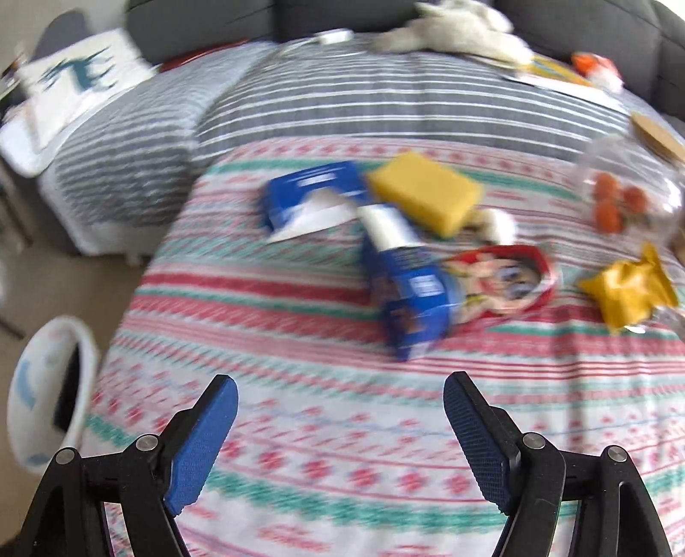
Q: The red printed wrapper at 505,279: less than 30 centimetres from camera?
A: Yes
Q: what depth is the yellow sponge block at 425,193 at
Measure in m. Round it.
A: 0.24 metres
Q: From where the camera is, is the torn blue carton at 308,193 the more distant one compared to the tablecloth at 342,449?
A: Yes
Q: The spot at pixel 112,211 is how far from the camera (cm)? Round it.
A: 50 centimetres
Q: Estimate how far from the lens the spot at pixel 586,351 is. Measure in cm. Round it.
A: 17 centimetres
